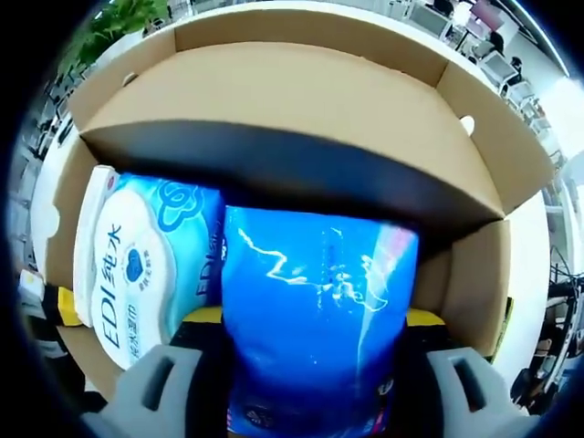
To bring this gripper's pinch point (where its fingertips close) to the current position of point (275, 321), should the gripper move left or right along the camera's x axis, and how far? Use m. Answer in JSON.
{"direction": "left", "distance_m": 0.024}

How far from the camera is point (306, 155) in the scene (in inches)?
2.50

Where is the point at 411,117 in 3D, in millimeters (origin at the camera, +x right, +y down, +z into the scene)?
(50, -51, 72)

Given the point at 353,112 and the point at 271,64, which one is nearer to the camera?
the point at 353,112

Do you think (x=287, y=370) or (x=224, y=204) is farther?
(x=224, y=204)

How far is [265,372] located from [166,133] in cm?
11.7

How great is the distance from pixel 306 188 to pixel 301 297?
4.6 centimetres

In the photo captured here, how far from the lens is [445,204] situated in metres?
0.064

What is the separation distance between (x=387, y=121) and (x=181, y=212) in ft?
0.333

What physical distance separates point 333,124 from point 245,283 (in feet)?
0.233

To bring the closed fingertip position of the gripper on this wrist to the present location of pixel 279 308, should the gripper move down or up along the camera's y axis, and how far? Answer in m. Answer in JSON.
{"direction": "up", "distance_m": 0.020}

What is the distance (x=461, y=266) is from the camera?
7.2 centimetres

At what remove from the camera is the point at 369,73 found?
97 millimetres

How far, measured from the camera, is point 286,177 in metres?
0.078

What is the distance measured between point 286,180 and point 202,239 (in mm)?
49

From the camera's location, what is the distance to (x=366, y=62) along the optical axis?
114 millimetres

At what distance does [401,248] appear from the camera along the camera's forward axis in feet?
0.259

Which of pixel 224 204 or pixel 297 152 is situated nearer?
pixel 297 152

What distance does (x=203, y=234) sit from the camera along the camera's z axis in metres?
0.083

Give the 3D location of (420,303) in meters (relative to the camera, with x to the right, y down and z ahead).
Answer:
(0.074, 0.052, 0.101)

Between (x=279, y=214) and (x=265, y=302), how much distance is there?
0.038 m

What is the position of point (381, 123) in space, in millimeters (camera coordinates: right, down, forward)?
(29, -38, 63)

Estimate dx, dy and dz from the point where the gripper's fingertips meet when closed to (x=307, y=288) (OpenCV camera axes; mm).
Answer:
(-11, -29, -53)

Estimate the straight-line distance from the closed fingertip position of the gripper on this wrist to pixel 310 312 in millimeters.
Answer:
58

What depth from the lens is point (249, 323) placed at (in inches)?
2.92
